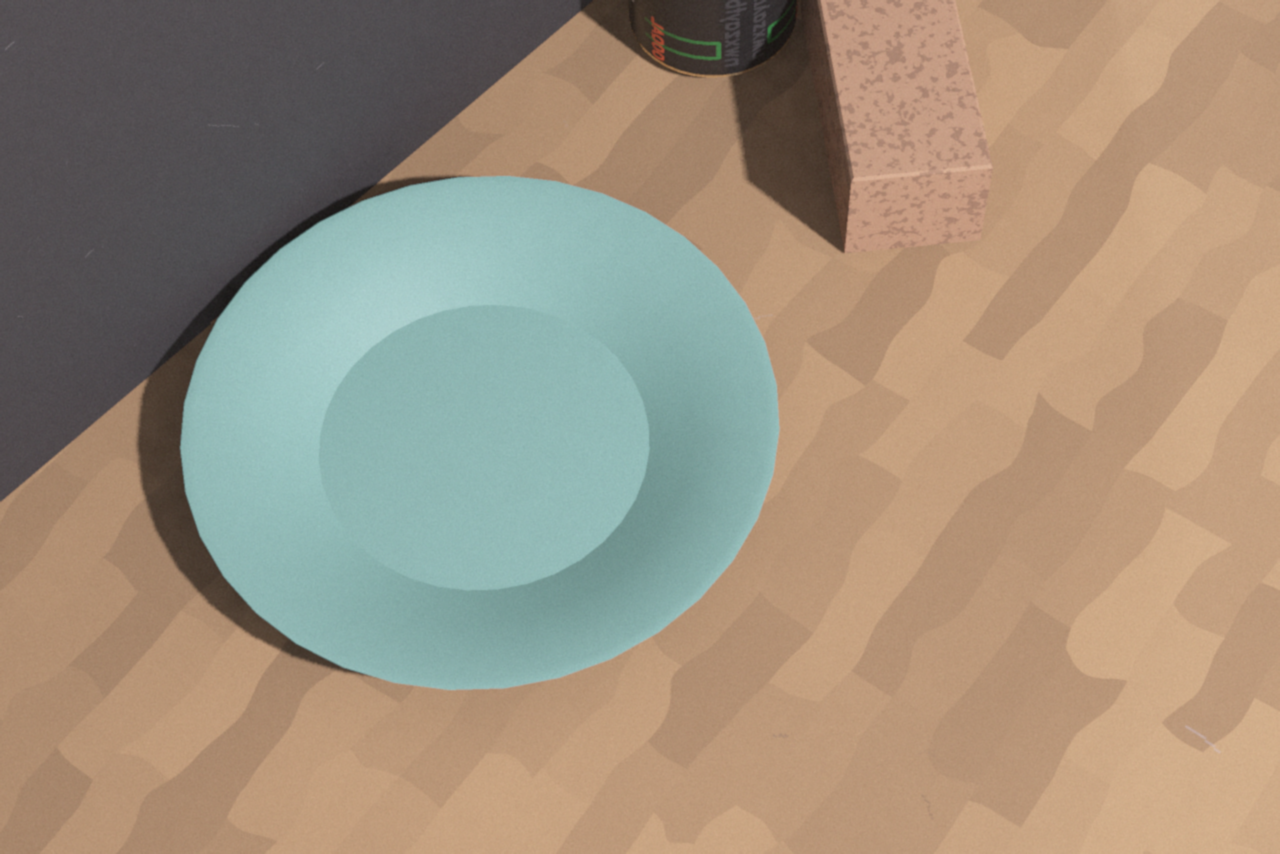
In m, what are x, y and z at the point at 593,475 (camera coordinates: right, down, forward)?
(-0.013, 0.014, 0.665)

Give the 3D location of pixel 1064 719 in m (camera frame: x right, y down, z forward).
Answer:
(0.112, 0.077, 0.628)

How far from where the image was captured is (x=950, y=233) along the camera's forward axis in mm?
703

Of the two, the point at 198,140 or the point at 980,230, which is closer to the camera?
the point at 198,140

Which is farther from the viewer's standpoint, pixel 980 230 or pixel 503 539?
pixel 980 230

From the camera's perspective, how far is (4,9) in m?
0.549

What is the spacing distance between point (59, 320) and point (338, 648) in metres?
0.117

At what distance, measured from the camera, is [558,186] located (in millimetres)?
699

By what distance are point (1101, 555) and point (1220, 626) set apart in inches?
1.46

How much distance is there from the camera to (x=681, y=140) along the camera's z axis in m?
0.729

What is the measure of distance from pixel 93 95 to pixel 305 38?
75mm

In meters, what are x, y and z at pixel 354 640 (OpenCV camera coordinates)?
(-0.075, 0.056, 0.627)

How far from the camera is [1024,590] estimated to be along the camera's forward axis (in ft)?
2.127

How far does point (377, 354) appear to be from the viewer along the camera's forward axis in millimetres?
687

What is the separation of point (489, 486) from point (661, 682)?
0.248 ft

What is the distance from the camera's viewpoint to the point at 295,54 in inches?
25.58

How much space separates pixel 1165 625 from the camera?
0.642m

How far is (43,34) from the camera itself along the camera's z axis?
565 mm

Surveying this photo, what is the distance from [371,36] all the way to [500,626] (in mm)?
173

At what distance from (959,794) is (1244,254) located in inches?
7.68
